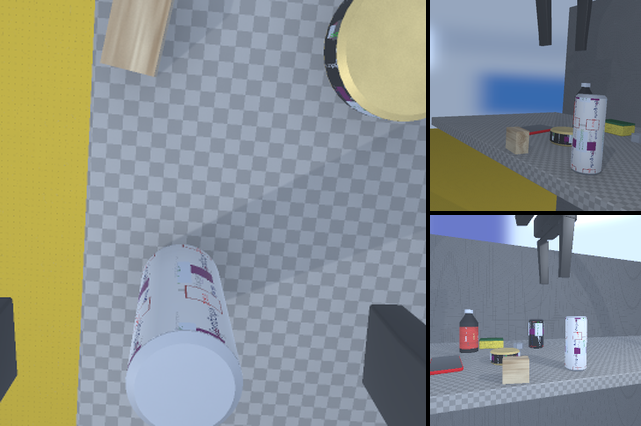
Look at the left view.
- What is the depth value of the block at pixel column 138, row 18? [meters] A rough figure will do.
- Around 0.28 m.
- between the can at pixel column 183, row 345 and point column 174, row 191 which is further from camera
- Point column 174, row 191.
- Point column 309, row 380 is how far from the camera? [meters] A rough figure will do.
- Around 0.39 m.
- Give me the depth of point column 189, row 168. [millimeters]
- Around 345 mm.
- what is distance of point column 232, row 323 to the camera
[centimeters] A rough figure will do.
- Around 38 cm.
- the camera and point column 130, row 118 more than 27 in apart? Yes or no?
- No.
